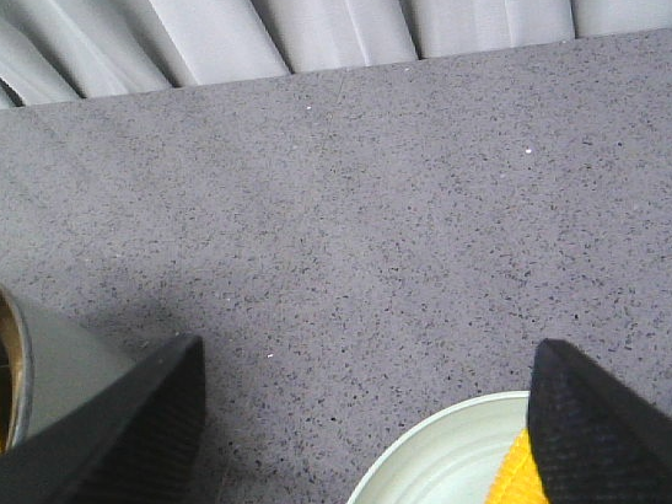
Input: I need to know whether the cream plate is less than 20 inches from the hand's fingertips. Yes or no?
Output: yes
